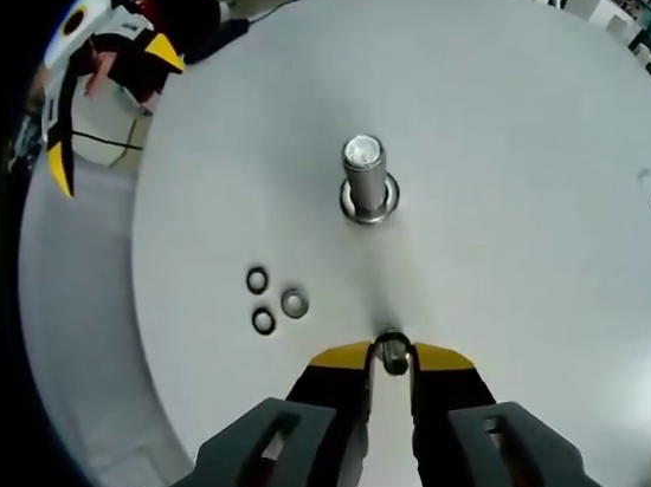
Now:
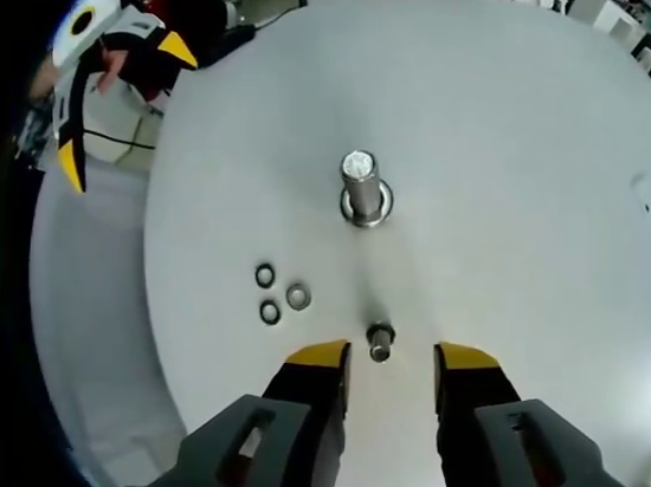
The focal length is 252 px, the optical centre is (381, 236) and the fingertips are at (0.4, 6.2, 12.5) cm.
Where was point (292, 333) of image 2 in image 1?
[289, 344]
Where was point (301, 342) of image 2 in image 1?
[308, 350]
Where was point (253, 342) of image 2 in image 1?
[246, 354]
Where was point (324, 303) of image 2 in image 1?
[324, 309]
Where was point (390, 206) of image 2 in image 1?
[395, 200]
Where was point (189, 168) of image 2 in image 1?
[178, 167]
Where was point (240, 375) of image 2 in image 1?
[234, 389]
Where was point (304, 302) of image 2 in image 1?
[301, 309]
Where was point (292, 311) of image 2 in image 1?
[288, 319]
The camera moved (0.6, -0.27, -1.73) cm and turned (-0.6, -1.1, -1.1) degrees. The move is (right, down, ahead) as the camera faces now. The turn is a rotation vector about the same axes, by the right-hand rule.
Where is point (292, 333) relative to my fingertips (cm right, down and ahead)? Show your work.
Same point in image 1: (289, 344)
Lens distortion: too large to triangulate
Estimated depth ≈ 16.5 cm
Right of the camera ≈ -6.4 cm
Down from the camera ≈ 7.0 cm
From the fingertips = (right, down, depth) - fingertips = (-6.4, 7.0, 16.5) - (0.4, 6.2, 12.5) = (-6.8, 0.8, 4.0) cm
Between the fingers? no
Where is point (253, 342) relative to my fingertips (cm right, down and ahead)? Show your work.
Same point in image 1: (246, 354)
Lens distortion: too large to triangulate
Estimated depth ≈ 16.3 cm
Right of the camera ≈ -9.8 cm
Down from the camera ≈ 8.1 cm
From the fingertips = (right, down, depth) - fingertips = (-9.8, 8.1, 16.3) - (0.4, 6.2, 12.5) = (-10.2, 1.9, 3.8) cm
Between the fingers? no
